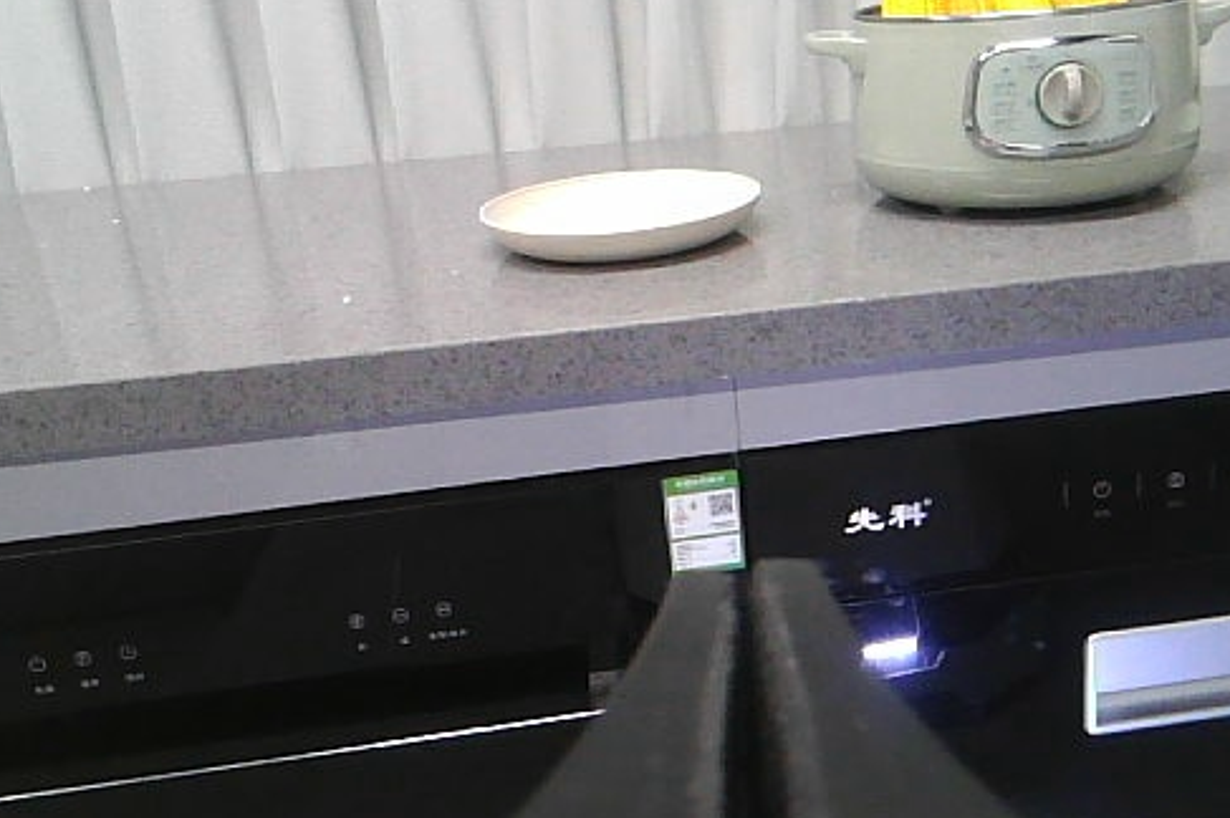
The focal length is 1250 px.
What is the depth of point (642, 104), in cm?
128.2
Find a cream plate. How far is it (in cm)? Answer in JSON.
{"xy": [541, 210], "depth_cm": 90.5}
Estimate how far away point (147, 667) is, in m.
0.71
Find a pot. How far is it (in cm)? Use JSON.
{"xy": [1039, 109], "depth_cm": 78.1}
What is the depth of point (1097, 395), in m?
0.74
